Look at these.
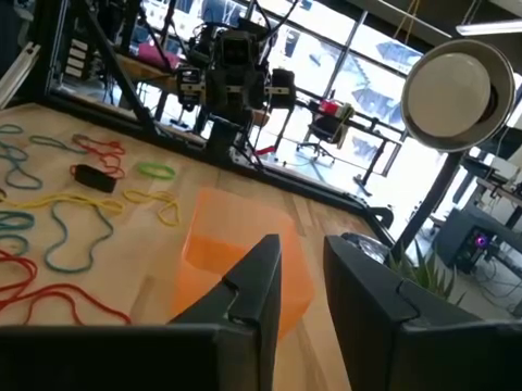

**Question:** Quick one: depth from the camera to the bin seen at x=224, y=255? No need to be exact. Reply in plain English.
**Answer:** It's 0.5 m away.

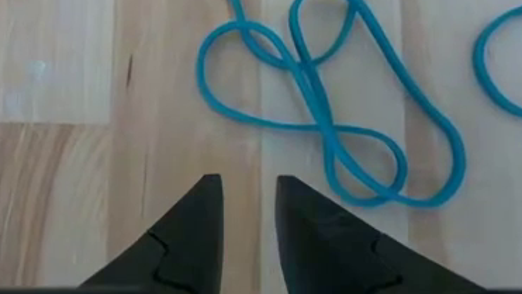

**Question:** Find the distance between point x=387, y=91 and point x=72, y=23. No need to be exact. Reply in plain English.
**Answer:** I'd say 0.1 m.

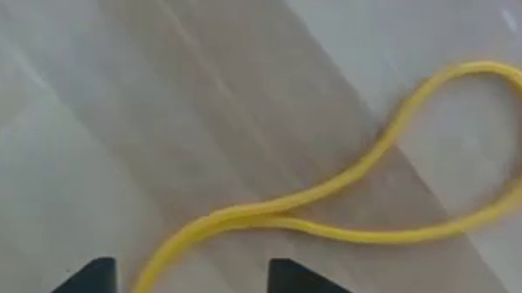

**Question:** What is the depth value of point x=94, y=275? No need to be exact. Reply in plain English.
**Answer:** Depth: 0.1 m.

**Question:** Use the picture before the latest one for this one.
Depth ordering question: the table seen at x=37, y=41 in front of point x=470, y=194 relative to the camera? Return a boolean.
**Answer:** true

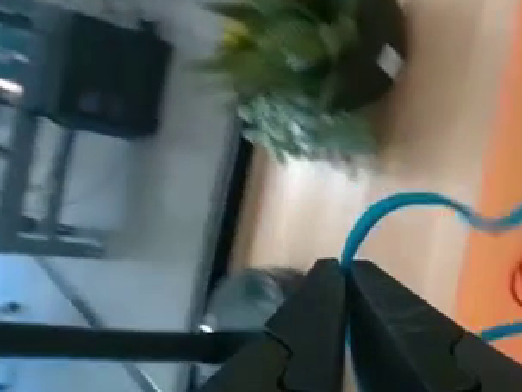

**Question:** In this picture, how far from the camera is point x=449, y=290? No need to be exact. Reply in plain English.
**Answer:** It's 0.3 m away.

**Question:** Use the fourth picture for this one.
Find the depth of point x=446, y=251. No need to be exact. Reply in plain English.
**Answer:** Maybe 0.3 m.

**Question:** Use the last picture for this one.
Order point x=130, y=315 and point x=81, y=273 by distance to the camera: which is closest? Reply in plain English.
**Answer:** Pretty sure it's point x=130, y=315.

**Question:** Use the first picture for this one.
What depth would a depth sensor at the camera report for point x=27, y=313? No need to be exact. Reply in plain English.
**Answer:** 0.3 m, roughly.

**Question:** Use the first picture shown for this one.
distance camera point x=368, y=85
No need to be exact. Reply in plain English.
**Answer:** 4.0 m or so.

